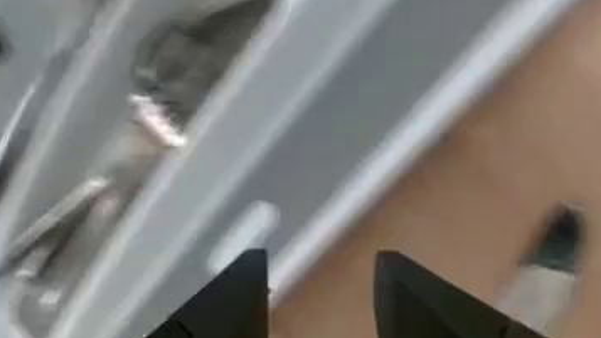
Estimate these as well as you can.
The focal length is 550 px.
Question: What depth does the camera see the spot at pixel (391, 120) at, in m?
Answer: The depth is 0.210 m.

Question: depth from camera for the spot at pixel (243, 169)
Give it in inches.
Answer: I'd say 9.0 in.

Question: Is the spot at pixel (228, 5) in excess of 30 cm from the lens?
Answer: Nope.

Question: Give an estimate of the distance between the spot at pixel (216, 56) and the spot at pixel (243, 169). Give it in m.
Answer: I'd say 0.048 m.

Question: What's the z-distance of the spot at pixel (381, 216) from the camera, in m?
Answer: Close to 0.215 m.

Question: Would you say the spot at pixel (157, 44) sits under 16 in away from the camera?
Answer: Yep.

